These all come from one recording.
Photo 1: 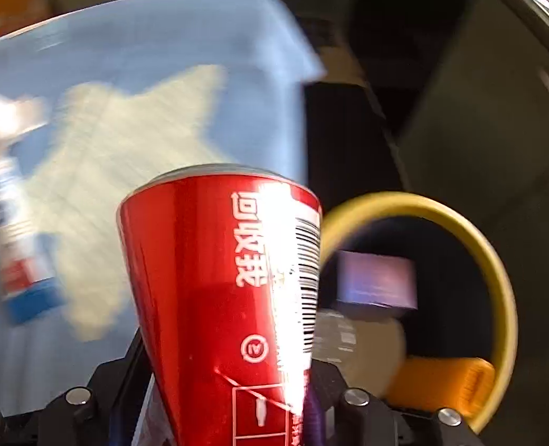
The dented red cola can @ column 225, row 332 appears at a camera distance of 2.6 inches.
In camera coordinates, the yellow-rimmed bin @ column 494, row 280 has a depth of 10.1 inches.
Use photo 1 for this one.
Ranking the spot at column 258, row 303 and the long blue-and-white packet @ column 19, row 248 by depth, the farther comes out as the long blue-and-white packet @ column 19, row 248.
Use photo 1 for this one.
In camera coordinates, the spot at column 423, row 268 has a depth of 12.5 inches.
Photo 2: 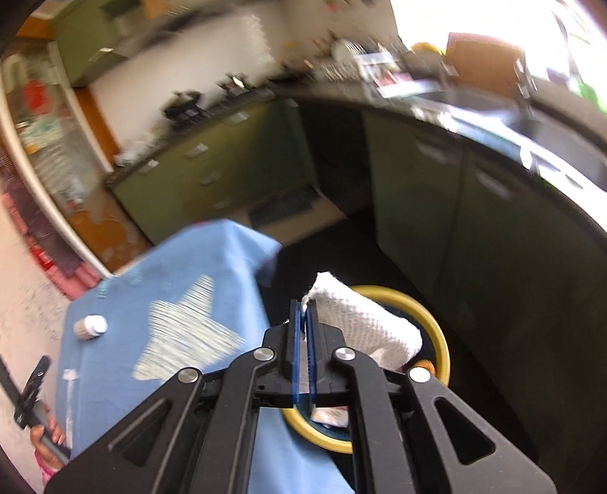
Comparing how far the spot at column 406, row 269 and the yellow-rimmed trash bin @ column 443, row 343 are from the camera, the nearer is the yellow-rimmed trash bin @ column 443, row 343.
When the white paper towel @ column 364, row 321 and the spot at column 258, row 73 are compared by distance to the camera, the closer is the white paper towel @ column 364, row 321.
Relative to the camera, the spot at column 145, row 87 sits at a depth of 48.5 inches.
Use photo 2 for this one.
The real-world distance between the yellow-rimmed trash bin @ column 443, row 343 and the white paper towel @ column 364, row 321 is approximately 8.0 inches.
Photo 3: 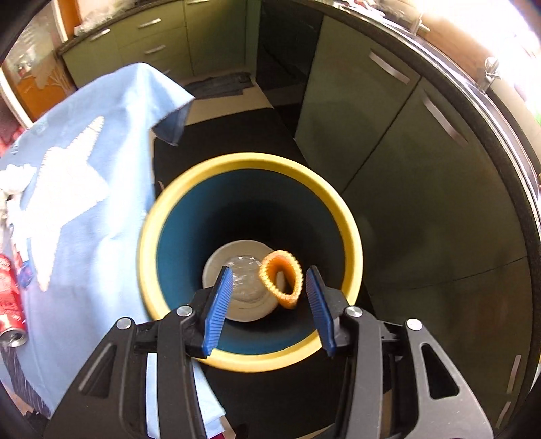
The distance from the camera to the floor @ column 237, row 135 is 41.1 inches.
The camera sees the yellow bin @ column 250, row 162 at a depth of 9.2 inches.
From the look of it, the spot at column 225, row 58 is 44.7 inches from the camera.
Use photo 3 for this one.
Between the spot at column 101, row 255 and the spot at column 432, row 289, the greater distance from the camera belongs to the spot at column 432, row 289.
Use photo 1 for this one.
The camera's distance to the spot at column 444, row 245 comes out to 11.2 inches.
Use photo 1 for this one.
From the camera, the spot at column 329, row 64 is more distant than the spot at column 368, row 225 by 39.1 inches.
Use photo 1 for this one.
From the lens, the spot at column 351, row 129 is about 43.3 inches away.
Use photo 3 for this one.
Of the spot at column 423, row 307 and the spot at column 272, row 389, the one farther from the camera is the spot at column 272, row 389.
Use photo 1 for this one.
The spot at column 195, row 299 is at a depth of 2.7 inches.
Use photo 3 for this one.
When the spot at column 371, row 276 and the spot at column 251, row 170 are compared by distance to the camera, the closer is the spot at column 251, row 170.
